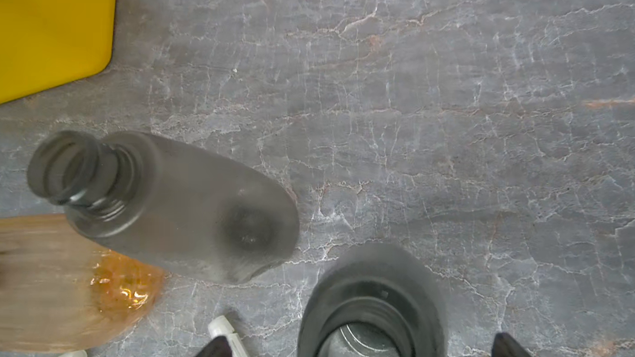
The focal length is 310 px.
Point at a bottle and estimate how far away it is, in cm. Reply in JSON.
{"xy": [16, 284], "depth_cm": 28.4}
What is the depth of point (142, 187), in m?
0.128
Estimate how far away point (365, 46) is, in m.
0.292
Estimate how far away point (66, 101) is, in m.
0.335
